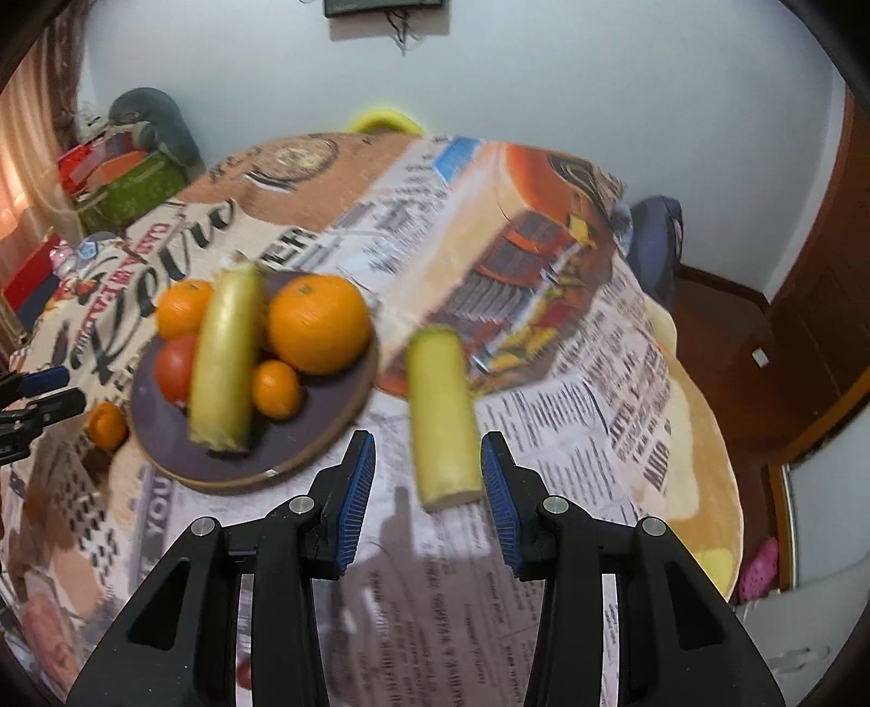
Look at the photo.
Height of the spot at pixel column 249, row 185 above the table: 3 cm
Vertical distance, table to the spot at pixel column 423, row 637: 0 cm
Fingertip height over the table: 5 cm
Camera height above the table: 18 cm
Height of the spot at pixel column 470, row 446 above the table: 3 cm
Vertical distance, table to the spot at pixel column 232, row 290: 7 cm
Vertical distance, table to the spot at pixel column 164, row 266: 2 cm
